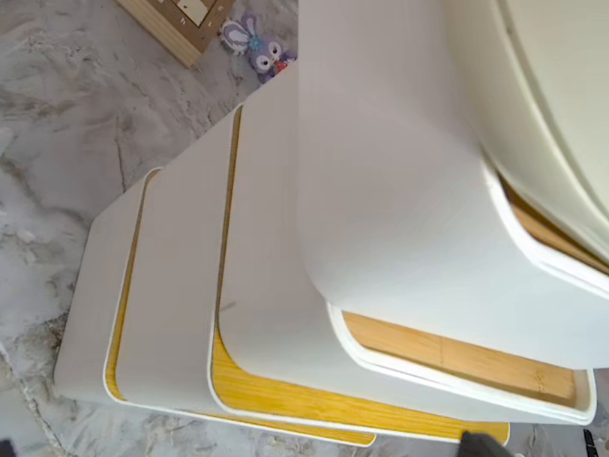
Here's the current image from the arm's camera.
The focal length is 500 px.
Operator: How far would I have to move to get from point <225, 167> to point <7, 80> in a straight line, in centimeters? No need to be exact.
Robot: 22cm
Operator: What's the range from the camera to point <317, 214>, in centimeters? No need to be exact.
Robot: 15cm
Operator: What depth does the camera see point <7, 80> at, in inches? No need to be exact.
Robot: 13in
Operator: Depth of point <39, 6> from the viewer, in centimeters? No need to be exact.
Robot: 36cm
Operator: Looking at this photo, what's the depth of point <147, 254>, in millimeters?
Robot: 261mm
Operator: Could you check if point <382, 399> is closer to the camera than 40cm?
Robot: yes
